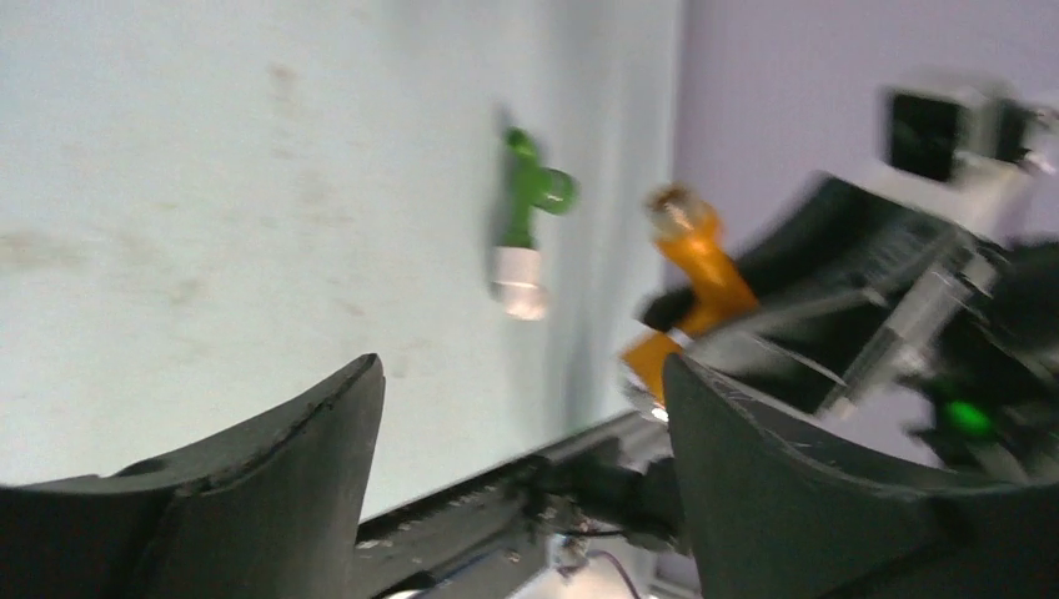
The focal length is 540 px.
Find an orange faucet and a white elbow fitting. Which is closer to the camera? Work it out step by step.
Orange faucet: pixel (686, 221), depth ≈ 20.6 cm
White elbow fitting: pixel (523, 296), depth ≈ 43.4 cm
Compare the depths: 20.6 < 43.4
Closer to the camera: orange faucet
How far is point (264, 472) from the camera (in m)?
0.081
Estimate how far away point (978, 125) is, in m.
0.219
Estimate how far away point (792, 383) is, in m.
0.236
